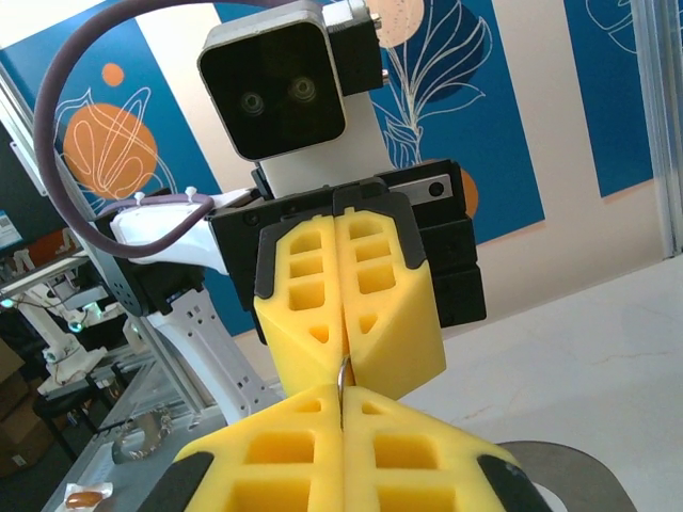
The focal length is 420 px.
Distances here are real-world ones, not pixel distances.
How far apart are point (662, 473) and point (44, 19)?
1.023 metres

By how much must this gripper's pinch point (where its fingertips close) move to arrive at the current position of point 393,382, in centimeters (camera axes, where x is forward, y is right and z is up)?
(1.1, 1.2, 0.2)

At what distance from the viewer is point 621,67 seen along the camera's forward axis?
27.59 inches

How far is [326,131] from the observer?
5.95 inches

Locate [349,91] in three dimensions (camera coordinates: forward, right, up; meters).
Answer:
(0.147, 0.004, 0.058)

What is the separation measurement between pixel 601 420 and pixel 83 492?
847 millimetres

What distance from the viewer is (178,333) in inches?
18.64

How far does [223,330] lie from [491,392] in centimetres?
40.6

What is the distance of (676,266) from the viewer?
725mm

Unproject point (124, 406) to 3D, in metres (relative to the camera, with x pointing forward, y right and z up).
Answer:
(1.017, -0.526, -0.369)

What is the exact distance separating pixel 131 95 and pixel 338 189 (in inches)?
26.71

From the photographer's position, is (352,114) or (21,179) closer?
(352,114)

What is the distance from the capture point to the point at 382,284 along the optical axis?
11.8cm

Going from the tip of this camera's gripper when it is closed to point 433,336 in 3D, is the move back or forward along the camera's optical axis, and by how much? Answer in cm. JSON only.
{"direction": "forward", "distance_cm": 2.3}

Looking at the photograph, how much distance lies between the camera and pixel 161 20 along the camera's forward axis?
2.151ft

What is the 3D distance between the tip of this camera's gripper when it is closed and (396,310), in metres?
0.026

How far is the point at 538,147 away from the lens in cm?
74.1

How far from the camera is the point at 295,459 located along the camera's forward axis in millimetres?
74

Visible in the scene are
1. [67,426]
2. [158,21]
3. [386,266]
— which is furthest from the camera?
[67,426]

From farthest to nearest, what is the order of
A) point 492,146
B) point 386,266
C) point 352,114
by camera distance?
point 492,146
point 352,114
point 386,266

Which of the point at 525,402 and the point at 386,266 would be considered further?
the point at 525,402

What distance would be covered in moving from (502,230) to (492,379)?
0.936 ft

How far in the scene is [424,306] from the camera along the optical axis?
0.113 meters

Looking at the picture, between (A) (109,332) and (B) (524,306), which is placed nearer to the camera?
(B) (524,306)

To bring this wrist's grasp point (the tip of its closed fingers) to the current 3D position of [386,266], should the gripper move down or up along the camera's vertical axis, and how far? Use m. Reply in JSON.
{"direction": "up", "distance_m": 0.031}

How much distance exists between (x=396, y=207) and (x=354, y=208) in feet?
0.048

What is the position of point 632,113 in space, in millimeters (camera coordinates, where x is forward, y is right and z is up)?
(726, 513, 249)
